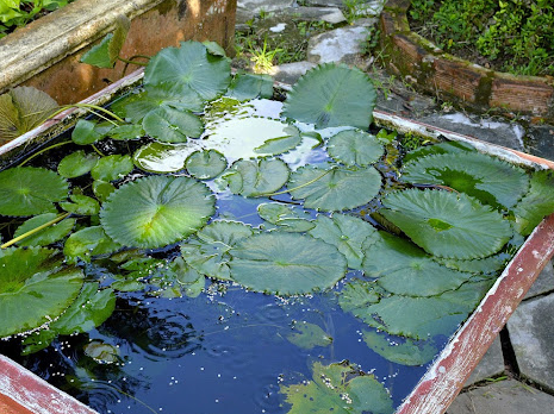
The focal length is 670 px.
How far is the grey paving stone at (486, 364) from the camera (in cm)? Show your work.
Opposite edges: (499, 337), (465, 387)
Physical span ≈ 14.5 cm
Span in the image = √((499 - 465)² + (387 - 337)²) = 60 px
Distance = focal length · physical span / span in the image = 670 · 14.5 / 60 = 161.9 cm
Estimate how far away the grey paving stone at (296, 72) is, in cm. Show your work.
Opposite edges: (271, 73), (314, 67)
Physical span ≈ 16.1 cm
Span in the image = √((314 - 271)² + (73 - 67)²) = 43 px
Distance = focal length · physical span / span in the image = 670 · 16.1 / 43 = 250.9 cm
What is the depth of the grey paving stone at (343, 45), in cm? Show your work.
Opposite edges: (307, 44), (367, 44)
Physical span ≈ 23.7 cm
Span in the image = 367 - 307 = 60 px
Distance = focal length · physical span / span in the image = 670 · 23.7 / 60 = 264.6 cm
